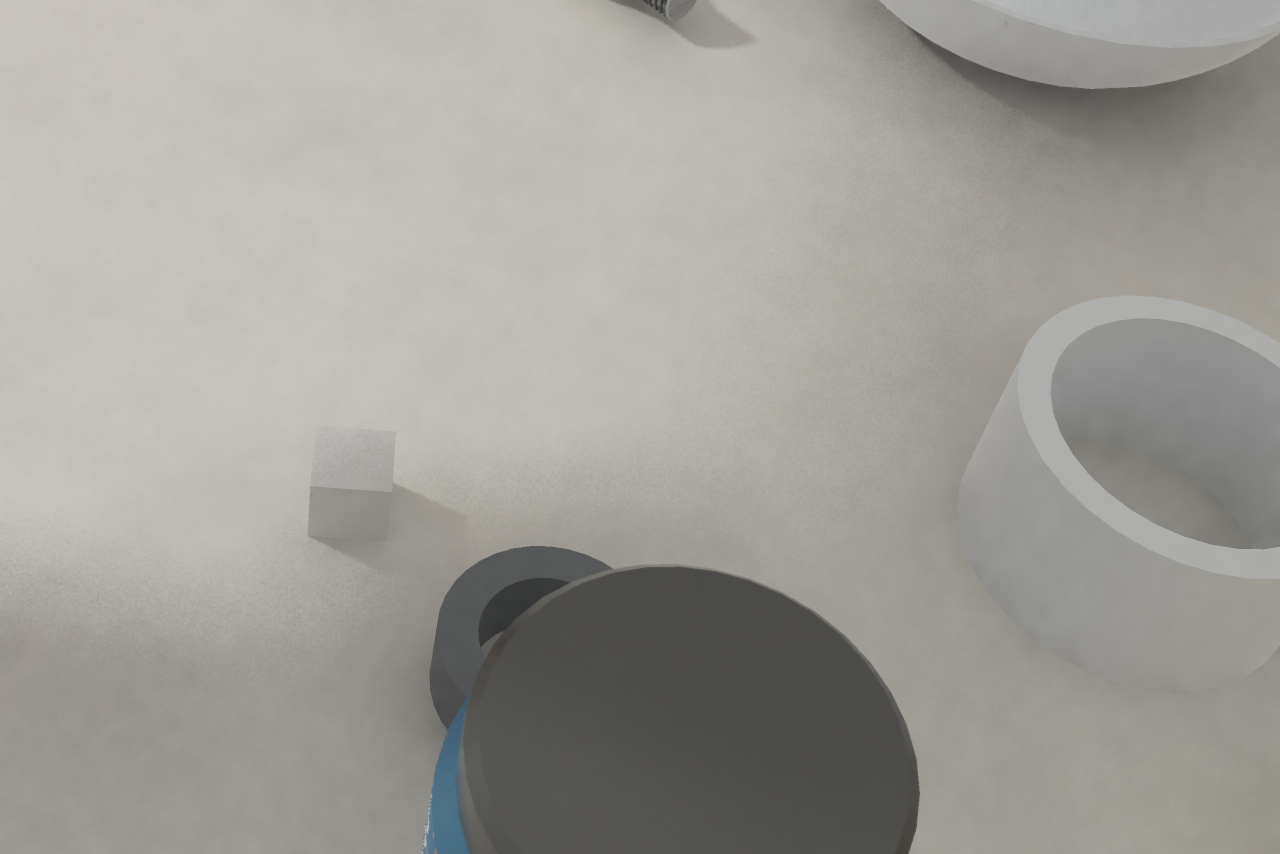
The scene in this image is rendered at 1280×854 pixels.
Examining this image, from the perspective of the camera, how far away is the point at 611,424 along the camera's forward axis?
45.8cm

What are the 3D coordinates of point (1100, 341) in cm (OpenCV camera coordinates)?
(12.1, -2.3, 45.3)

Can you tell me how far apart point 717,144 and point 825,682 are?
1.030ft

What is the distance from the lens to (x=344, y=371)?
1.488 ft

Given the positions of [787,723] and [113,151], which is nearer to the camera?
[787,723]

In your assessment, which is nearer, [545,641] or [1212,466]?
[545,641]

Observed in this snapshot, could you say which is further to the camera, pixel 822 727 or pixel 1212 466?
pixel 1212 466

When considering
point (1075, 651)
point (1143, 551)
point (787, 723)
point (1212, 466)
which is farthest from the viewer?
point (1212, 466)

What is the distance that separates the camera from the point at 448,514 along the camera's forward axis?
0.428m

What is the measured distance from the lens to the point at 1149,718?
425 millimetres

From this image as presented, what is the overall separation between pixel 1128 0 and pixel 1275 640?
0.299m

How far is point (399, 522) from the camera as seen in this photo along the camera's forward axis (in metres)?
0.424

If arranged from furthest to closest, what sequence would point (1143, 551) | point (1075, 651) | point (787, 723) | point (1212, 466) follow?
point (1212, 466), point (1075, 651), point (1143, 551), point (787, 723)

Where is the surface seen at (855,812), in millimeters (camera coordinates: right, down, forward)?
(31, 55, 245)

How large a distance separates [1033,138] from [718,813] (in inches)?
15.32

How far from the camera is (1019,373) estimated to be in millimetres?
428

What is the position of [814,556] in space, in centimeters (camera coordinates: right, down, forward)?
(4.5, 3.3, 44.0)

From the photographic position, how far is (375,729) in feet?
1.261

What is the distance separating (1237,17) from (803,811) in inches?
17.99

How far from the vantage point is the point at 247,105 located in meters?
0.518

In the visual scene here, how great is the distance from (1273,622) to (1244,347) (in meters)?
0.077

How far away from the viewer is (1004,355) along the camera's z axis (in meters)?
0.504

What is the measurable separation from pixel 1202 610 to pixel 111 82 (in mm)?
343
